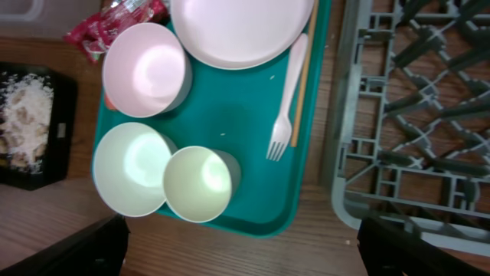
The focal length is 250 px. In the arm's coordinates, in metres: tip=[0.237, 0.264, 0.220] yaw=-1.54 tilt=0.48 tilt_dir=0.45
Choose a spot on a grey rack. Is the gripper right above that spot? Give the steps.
Grey rack: pixel (463, 219)
Going straight down, the gripper lands at: (280, 165)
Gap right in the picture ≈ 0.188 m
Gap up in the picture ≈ -0.047 m
Picture right, in the arm's axes = (cos(yaw), sin(yaw)) = (cos(-1.54), sin(-1.54)) = (0.031, -1.000)
Picture up, in the arm's axes = (-sin(yaw), cos(yaw)) = (1.000, 0.031)
Move = gap right × picture right + gap up × picture up = 0.188 × (0.031, -1.000) + (-0.047) × (1.000, 0.031) = (-0.041, -0.189) m
Target = tip + move = (0.237, 0.264) + (-0.041, -0.189) = (0.196, 0.075) m
Length of the move = √((-0.041)² + (-0.189)²) = 0.193 m
Lined up (within 0.02 m)? 0.193 ≥ 0.02, so no
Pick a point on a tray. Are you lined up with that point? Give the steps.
Tray: pixel (223, 118)
Going straight down, the gripper lands at: (280, 165)
Gap right in the picture ≈ -0.075 m
Gap up in the picture ≈ 0.060 m
Picture right, in the arm's axes = (cos(yaw), sin(yaw)) = (cos(-1.54), sin(-1.54)) = (0.031, -1.000)
Picture up, in the arm's axes = (-sin(yaw), cos(yaw)) = (1.000, 0.031)
Move = gap right × picture right + gap up × picture up = -0.075 × (0.031, -1.000) + 0.060 × (1.000, 0.031) = (0.058, 0.077) m
Target = tip + move = (0.237, 0.264) + (0.058, 0.077) = (0.295, 0.341) m
Length of the move = √(0.058² + 0.077²) = 0.096 m
Lined up (within 0.02 m)? 0.096 ≥ 0.02, so no
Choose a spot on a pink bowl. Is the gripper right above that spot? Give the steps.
Pink bowl: pixel (147, 72)
Going straight down, the gripper lands at: (280, 165)
Gap right in the picture ≈ -0.191 m
Gap up in the picture ≈ 0.129 m
Picture right, in the arm's axes = (cos(yaw), sin(yaw)) = (cos(-1.54), sin(-1.54)) = (0.031, -1.000)
Picture up, in the arm's axes = (-sin(yaw), cos(yaw)) = (1.000, 0.031)
Move = gap right × picture right + gap up × picture up = -0.191 × (0.031, -1.000) + 0.129 × (1.000, 0.031) = (0.123, 0.195) m
Target = tip + move = (0.237, 0.264) + (0.123, 0.195) = (0.360, 0.459) m
Length of the move = √(0.123² + 0.195²) = 0.231 m
Lined up (within 0.02 m)? 0.231 ≥ 0.02, so no
